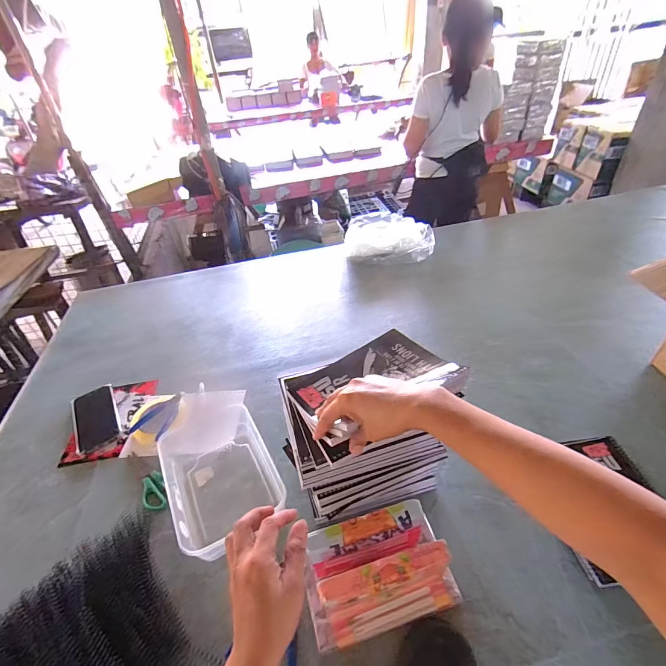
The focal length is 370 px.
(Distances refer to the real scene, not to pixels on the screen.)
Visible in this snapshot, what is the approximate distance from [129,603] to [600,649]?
0.590 m

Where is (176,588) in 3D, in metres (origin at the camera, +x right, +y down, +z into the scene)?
(-0.221, 0.362, 0.509)

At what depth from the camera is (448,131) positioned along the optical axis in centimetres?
171.7

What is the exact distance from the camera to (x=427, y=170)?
1.926 m

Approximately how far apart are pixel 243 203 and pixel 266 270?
93.7 centimetres

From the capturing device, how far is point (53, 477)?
672mm

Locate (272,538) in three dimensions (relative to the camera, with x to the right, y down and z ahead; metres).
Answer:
(-0.058, 0.197, 0.345)

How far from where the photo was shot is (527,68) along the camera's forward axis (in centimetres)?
218.5

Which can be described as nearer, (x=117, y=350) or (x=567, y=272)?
(x=117, y=350)

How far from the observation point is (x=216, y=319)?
1.025 m

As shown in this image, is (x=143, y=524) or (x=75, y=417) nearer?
(x=143, y=524)

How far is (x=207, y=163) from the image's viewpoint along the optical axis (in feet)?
5.979

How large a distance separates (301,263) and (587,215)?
94.8 centimetres

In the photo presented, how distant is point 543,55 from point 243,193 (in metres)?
1.833

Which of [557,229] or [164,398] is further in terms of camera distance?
[557,229]

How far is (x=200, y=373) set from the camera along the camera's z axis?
0.856 metres

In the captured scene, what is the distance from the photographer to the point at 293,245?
8.363 ft

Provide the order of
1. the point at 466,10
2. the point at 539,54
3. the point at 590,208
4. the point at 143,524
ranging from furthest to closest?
the point at 539,54
the point at 466,10
the point at 590,208
the point at 143,524

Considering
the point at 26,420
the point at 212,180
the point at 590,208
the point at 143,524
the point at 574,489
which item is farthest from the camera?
the point at 212,180

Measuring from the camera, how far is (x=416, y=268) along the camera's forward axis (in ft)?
3.777

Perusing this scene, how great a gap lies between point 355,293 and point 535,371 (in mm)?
512

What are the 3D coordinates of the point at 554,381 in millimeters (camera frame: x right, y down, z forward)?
(437, 96, 714)

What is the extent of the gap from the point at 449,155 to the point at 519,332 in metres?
1.248
